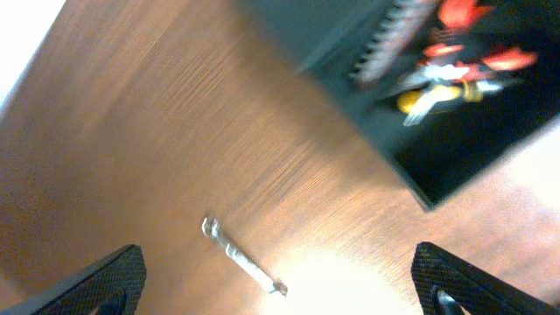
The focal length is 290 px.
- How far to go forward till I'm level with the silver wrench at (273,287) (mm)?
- around 218 millimetres
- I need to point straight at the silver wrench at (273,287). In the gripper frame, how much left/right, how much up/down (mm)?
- left by 11 millimetres, down by 280 millimetres
